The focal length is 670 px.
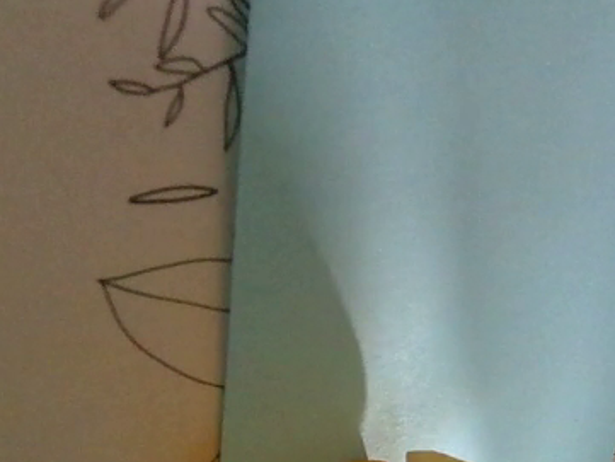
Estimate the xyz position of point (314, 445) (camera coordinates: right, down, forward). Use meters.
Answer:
(0.001, 0.026, 0.082)

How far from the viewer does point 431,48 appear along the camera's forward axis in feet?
0.231

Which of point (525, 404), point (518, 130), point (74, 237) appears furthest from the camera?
point (525, 404)

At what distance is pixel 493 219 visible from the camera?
8.6 cm

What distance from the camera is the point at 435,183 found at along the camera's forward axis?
78mm

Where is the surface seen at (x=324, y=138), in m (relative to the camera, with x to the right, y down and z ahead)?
(0.002, -0.009, 0.067)

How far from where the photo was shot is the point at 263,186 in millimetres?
65

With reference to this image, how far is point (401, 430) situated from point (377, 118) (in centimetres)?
4.5

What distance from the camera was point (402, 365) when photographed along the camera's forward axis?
0.283 ft

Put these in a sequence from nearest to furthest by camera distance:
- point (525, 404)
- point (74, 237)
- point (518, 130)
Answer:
point (74, 237)
point (518, 130)
point (525, 404)

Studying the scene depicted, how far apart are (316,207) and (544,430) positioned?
0.074 meters

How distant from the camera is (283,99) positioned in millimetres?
63

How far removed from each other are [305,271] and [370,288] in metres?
0.010

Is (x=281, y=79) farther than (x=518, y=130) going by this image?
No

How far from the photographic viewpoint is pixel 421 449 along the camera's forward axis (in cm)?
9.5

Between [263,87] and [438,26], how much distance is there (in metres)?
0.022

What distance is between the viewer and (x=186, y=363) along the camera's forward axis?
67 millimetres

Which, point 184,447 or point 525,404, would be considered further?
point 525,404

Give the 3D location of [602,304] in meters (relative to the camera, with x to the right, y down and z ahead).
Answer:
(0.052, 0.013, 0.112)

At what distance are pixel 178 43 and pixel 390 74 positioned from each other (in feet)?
0.076

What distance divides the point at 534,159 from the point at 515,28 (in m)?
0.019

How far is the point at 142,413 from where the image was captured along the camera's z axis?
66 mm

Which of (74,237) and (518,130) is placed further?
(518,130)
